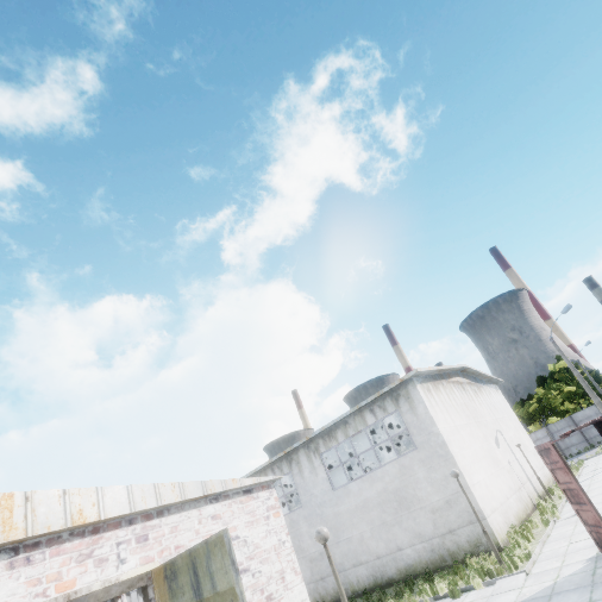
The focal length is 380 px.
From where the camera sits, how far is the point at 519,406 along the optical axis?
45358mm

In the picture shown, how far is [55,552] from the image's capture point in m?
6.15

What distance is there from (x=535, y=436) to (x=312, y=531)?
33.8m

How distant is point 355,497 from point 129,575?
47.4 ft

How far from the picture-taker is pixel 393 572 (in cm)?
1651

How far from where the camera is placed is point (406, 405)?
17.9 meters

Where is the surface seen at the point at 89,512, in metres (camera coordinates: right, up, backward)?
(-3.67, -3.76, -6.61)

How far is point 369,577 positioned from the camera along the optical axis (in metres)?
17.2

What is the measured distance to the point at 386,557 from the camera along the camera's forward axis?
665 inches

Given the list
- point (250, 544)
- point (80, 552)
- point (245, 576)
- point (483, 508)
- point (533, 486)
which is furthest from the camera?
point (533, 486)

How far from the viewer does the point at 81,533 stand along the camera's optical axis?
654cm

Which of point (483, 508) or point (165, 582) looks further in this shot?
point (483, 508)

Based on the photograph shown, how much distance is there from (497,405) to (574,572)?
1889cm

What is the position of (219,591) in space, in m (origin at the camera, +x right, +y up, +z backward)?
(-1.19, -4.35, -5.35)

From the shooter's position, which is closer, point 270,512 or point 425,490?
point 270,512

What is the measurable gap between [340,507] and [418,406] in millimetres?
7000

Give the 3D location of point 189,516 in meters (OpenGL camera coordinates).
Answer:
(-2.35, -4.70, -7.93)

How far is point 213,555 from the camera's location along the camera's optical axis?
5573 millimetres

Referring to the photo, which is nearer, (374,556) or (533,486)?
(374,556)

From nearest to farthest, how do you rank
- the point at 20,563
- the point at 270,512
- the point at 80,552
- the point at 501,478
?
the point at 20,563
the point at 80,552
the point at 270,512
the point at 501,478

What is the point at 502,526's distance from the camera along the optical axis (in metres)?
15.1

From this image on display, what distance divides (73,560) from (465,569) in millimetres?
14423

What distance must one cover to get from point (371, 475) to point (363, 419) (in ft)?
9.11
